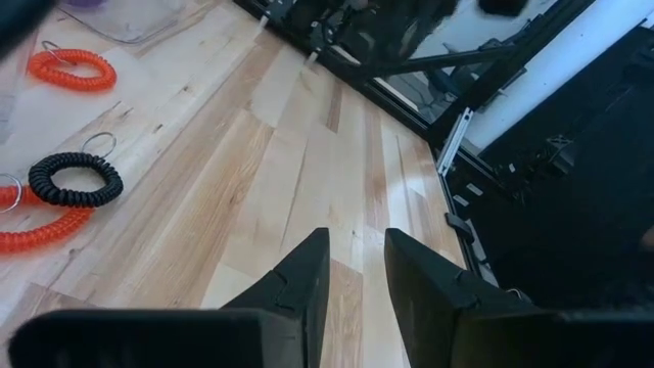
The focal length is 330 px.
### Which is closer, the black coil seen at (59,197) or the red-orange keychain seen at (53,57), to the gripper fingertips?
black coil

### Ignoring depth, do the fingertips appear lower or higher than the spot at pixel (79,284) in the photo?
higher

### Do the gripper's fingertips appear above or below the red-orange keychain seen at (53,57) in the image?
below

